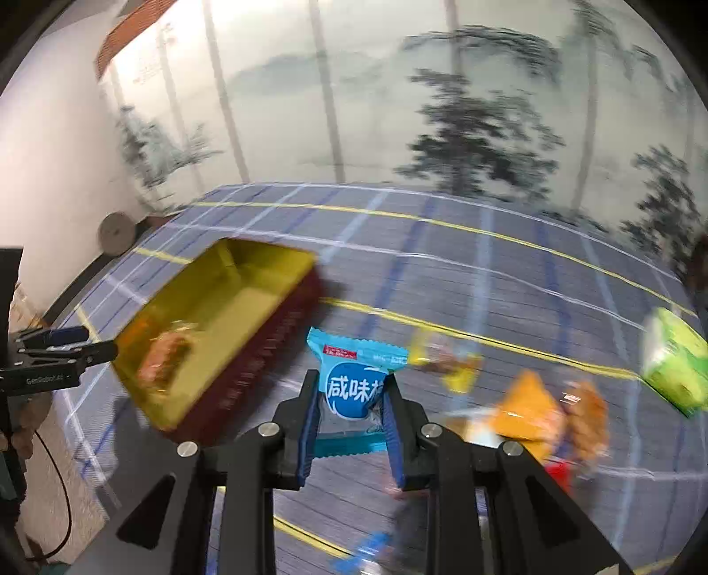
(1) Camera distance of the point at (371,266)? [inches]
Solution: 13.4 in.
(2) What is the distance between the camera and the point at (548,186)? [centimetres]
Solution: 70.6 cm.
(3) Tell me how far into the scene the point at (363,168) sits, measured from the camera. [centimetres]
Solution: 99.7 cm.
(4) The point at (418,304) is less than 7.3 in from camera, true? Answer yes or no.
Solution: No.
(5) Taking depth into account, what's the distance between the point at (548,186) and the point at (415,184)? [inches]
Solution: 20.3 in.
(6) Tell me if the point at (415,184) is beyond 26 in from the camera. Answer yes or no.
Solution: Yes.
